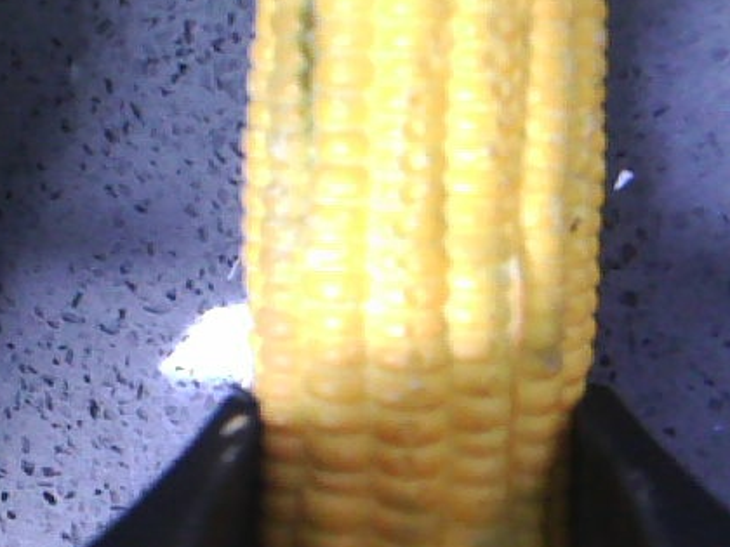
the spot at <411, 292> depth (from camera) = 3.8 inches
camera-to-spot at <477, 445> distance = 3.9 inches
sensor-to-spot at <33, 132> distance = 6.5 inches
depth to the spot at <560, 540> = 4.1 inches
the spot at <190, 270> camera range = 6.3 inches
